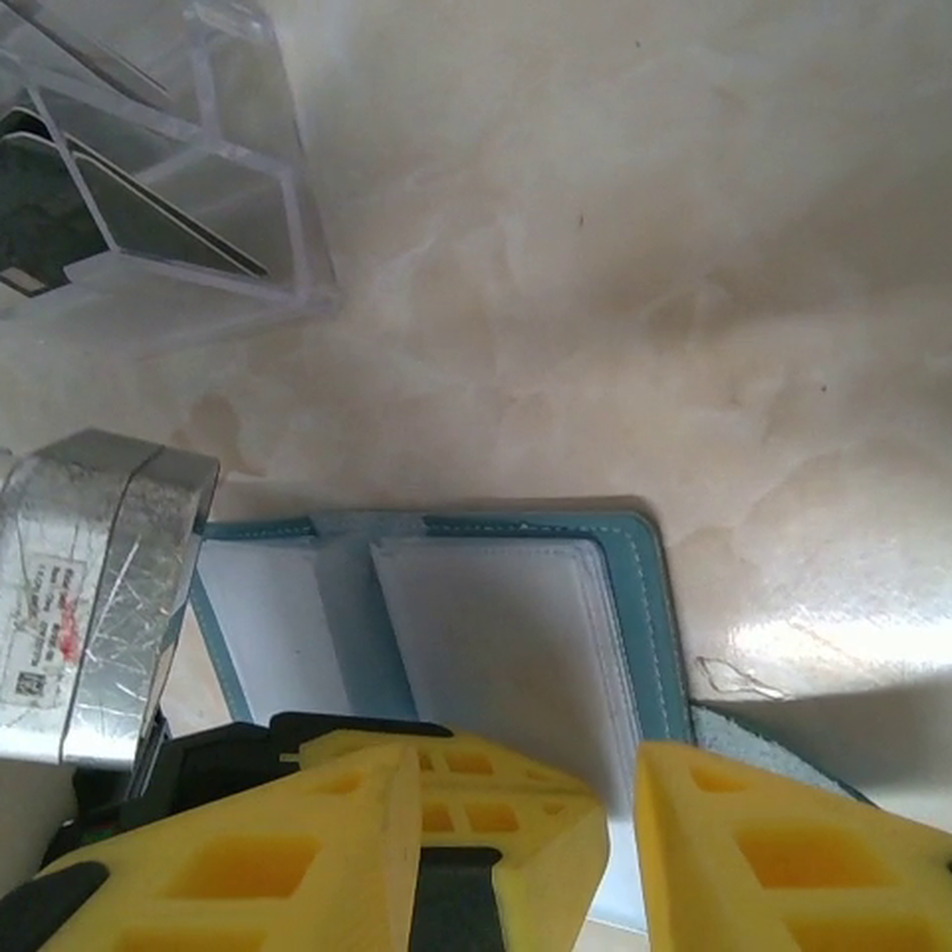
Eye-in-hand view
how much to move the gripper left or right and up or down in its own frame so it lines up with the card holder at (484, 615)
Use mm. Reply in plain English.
Aligning the claw with the card holder at (484, 615) in the gripper's frame takes 9 millimetres left and 28 millimetres down.
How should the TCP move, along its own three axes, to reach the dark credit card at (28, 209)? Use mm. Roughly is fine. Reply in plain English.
Relative to the jaws and in their own frame, the dark credit card at (28, 209) is 106 millimetres left, 54 millimetres up and 107 millimetres forward.
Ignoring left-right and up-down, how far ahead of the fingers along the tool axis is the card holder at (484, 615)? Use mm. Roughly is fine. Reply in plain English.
Along where the gripper points, the separation between its tips and the card holder at (484, 615) is 73 millimetres.
